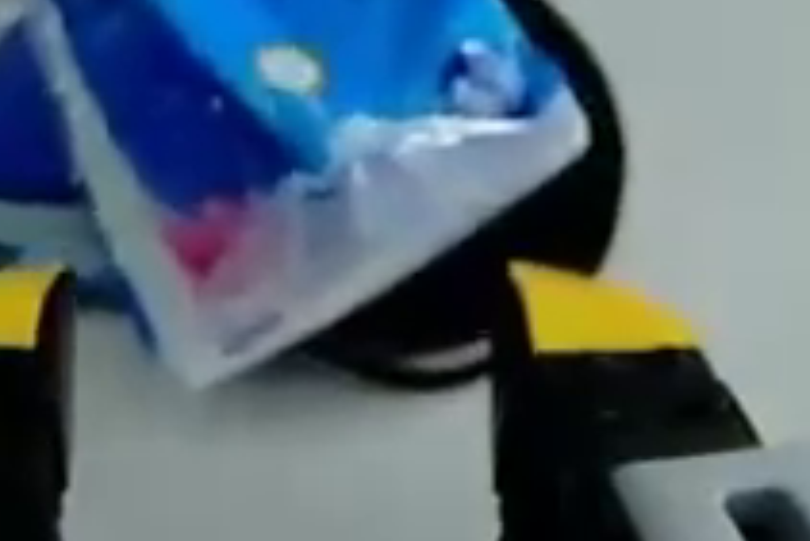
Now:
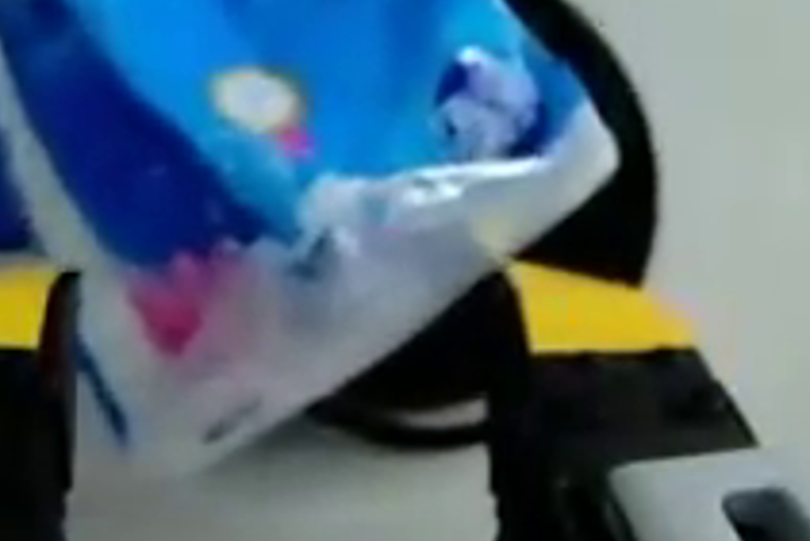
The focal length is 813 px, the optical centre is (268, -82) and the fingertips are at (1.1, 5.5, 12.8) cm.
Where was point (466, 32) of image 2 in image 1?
[469, 27]
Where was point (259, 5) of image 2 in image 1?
out of view
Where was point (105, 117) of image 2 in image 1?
[157, 81]
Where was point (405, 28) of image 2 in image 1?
[416, 20]
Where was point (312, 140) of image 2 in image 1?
[335, 104]
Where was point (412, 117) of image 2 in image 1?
[420, 89]
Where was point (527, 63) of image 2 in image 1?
[519, 57]
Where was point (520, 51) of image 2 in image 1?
[514, 47]
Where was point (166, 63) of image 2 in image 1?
[217, 33]
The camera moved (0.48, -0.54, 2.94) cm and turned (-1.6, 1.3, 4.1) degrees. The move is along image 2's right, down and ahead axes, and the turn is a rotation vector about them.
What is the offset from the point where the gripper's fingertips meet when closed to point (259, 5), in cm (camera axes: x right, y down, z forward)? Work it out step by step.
In image 1: out of view, so can't triangulate
Estimated depth ≈ 16.5 cm
Right of the camera = (x − centre x) × depth / focal length = (259 − 268) × 16.5 / 813 = -0.2 cm
Down from the camera = (y − centre y) × depth / focal length = (5 − (-82)) × 16.5 / 813 = 1.8 cm
From the fingertips = (right, down, depth) − fingertips = (-0.2, 1.8, 16.5) − (1.1, 5.5, 12.8) = (-1.3, -3.7, 3.7) cm
Between the fingers? no
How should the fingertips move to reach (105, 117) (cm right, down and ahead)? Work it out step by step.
In image 1: (157, 81)
Lens distortion: small
Without the rotation = (157, 81) rotated by (1.6, -1.3, -4.1) degrees = (150, 66)
Shift in y = 66 − 117 = -51 px
Pixels from centre = 66 − (-82) = 148 px
Depth = (focal length × move down − pixels from centre × move ahead) / shift = (813 × (-0.54) − 148 × 2.94) / (-51) = (-439.02 − 435.12) / (-51) = -874.14 / (-51) = 17.1 cm
Right of the camera ≈ -3.6 cm
Down from the camera ≈ 4.3 cm
From the fingertips = (right, down, depth) − fingertips = (-3.6, 4.3, 17.1) − (1.1, 5.5, 12.8) = (-4.7, -1.2, 4.3) cm
Between the fingers? no
